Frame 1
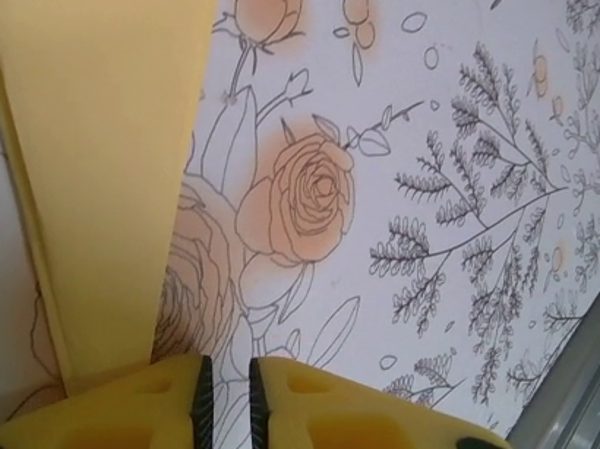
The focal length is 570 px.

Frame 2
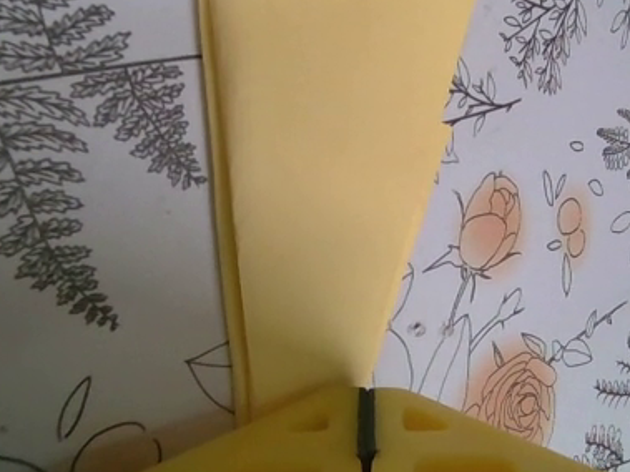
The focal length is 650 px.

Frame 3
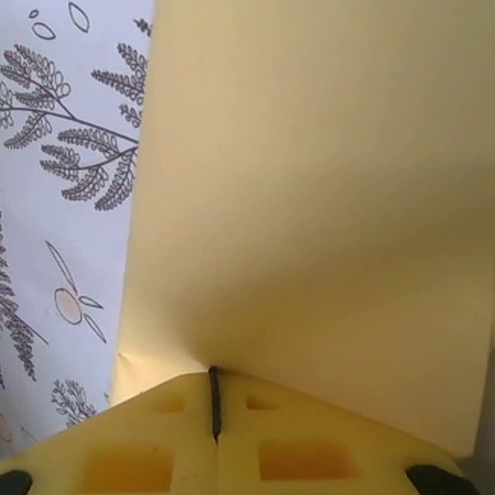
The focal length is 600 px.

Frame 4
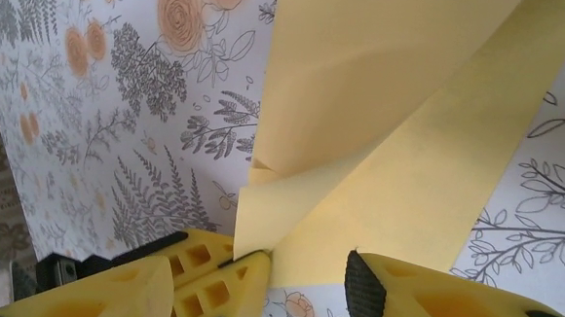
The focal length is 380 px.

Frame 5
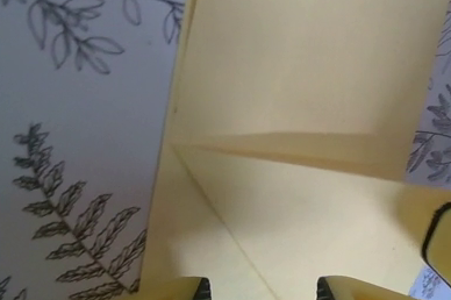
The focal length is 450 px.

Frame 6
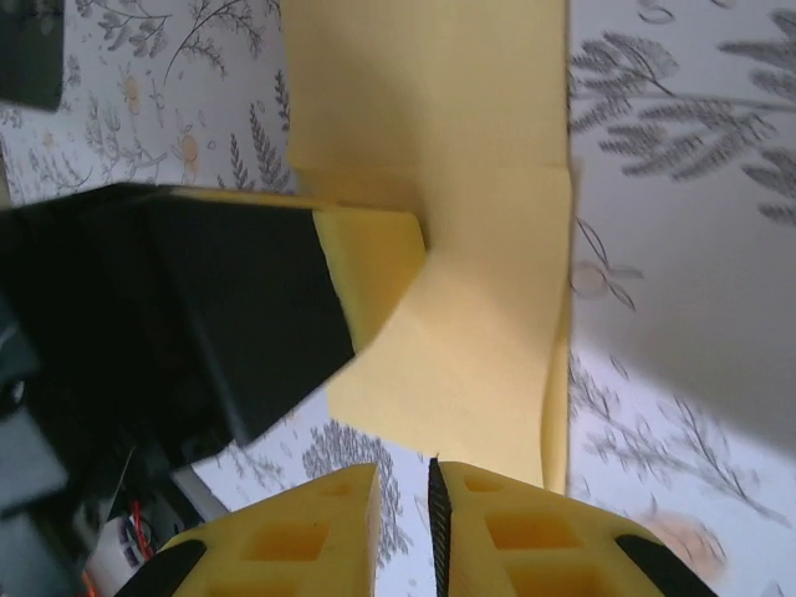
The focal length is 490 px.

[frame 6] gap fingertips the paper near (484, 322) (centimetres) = 5.4
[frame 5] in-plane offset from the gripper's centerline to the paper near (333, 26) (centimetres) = 1.7 right, 4.6 up
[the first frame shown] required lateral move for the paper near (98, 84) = left
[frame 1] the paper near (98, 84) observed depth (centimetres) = 8.1
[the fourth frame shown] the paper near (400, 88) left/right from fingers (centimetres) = 4.7 right
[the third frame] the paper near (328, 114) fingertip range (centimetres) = 5.2
